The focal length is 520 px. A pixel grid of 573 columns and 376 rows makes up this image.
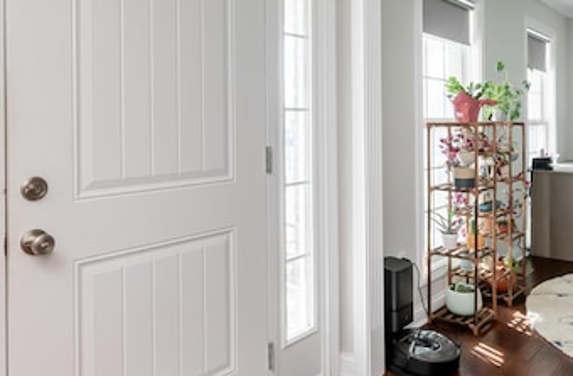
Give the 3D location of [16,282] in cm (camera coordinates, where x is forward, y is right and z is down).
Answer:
(149, -71, 24)

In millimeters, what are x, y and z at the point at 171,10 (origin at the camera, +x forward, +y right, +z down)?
(1729, -389, -604)

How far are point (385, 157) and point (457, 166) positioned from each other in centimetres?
51

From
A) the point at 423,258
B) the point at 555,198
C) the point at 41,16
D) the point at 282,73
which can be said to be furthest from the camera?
the point at 555,198

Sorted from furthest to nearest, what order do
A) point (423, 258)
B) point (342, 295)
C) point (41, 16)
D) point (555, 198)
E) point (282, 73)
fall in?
point (555, 198) > point (423, 258) > point (342, 295) > point (282, 73) > point (41, 16)

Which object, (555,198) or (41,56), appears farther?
(555,198)

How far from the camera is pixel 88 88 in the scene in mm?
1559

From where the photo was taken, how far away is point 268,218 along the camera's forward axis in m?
2.18

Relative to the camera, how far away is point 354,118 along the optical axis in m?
2.39

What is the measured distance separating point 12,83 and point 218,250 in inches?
35.8

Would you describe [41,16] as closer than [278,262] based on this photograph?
Yes

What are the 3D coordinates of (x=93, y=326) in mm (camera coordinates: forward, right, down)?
(1659, -568, 401)

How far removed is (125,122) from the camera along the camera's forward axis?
5.43 ft

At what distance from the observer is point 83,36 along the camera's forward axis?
153 centimetres

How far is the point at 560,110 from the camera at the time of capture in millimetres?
5574

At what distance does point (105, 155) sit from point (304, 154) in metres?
0.96

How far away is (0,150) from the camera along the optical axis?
1406mm

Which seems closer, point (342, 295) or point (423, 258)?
point (342, 295)

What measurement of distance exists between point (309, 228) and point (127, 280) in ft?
2.98

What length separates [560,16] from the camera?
215 inches

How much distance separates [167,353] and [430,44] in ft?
8.49

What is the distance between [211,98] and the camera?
6.22ft

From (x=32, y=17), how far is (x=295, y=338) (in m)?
1.64
